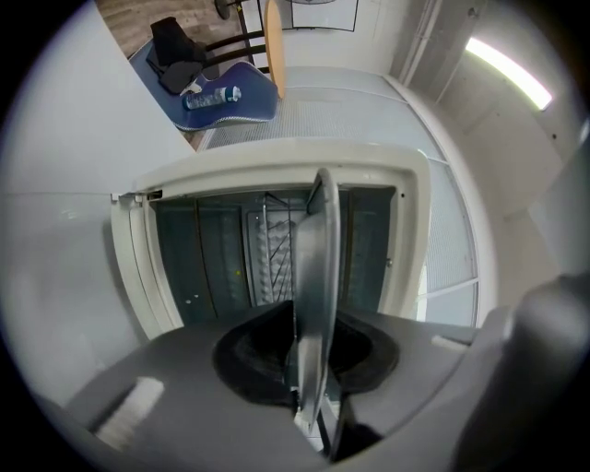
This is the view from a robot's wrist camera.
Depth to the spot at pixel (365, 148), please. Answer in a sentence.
It's 0.070 m away.
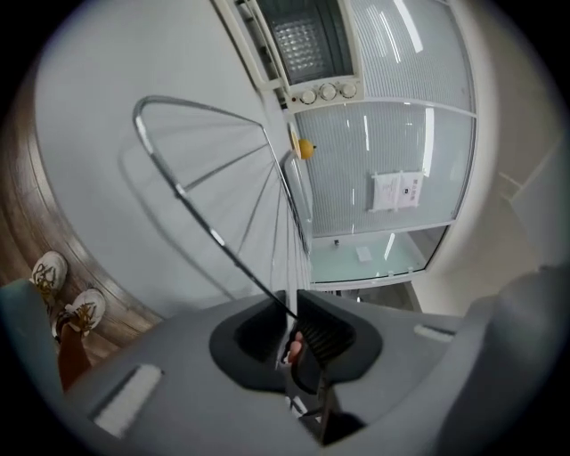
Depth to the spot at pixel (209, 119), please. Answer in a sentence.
It's 0.084 m away.
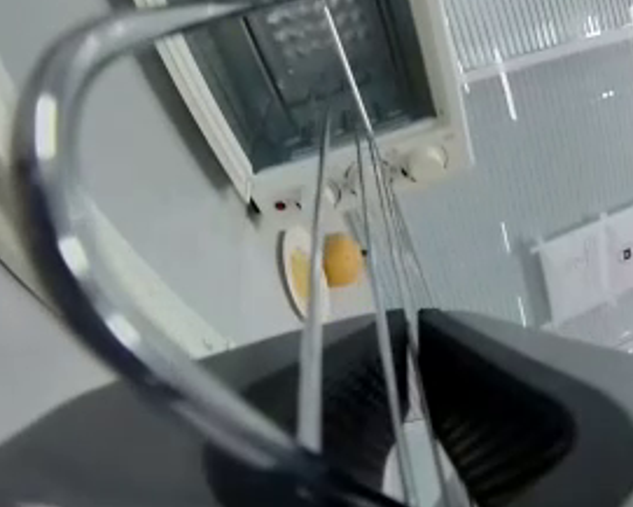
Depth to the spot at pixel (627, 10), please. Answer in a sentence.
It's 0.549 m away.
